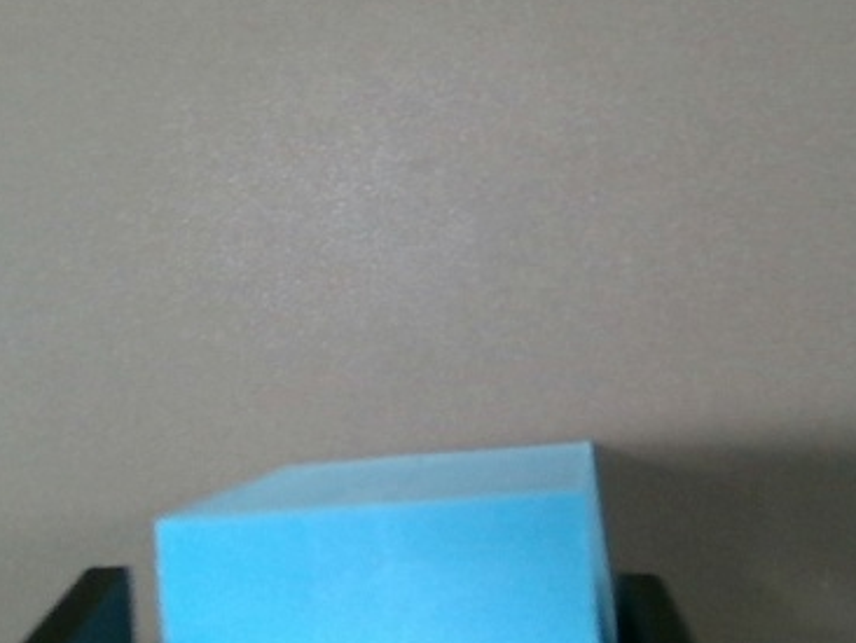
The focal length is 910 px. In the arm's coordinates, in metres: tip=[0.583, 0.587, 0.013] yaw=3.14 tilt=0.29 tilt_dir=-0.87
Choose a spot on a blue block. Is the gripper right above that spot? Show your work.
Blue block: pixel (377, 630)
Where the gripper would land: (381, 599)
Offset right in the image ≈ 0.012 m
Offset up in the image ≈ 0.008 m (as if seen from straight overhead; perspective puts the point's pixel below the landing spot)
Image right, in the arm's axes = (cos(yaw), sin(yaw)) = (cos(3.14), sin(3.14)) = (-1.000, 0.002)
Image up, in the arm's axes = (-sin(yaw), cos(yaw)) = (-0.002, -1.000)
Move = offset right * image right + offset up * image up = 0.012 * (-1.000, 0.002) + 0.008 * (-0.002, -1.000) = (-0.012, -0.008) m
Target = tip + move = (0.583, 0.587) + (-0.012, -0.008) = (0.571, 0.579) m
Length of the move = sqrt((-0.012)^2 + (-0.008)^2) = 0.014 m
Lined up (within 0.02 m)? 0.014 < 0.02, so yes
